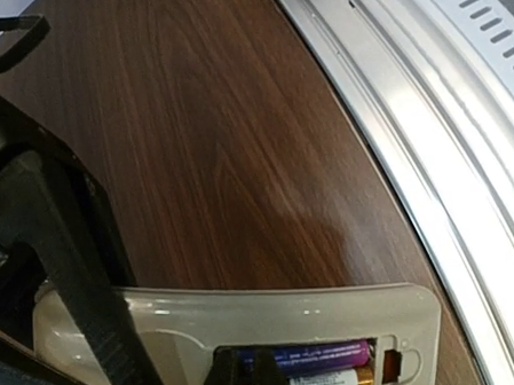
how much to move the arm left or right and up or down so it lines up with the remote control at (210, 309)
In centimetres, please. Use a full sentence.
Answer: For a straight-on approach to the remote control at (210, 309), shift the end effector 1.0 cm to the left and 1.0 cm up.
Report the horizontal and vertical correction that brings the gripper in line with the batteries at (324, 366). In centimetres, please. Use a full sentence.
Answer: In the plane perpendicular to the gripper's axis, the tool must move to align with the batteries at (324, 366) by 2.3 cm to the right and 0.8 cm down.
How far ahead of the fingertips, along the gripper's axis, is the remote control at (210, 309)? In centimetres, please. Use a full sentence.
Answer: The forward distance from the fingertips along the gripper's pointing direction to the remote control at (210, 309) is 1.2 cm.
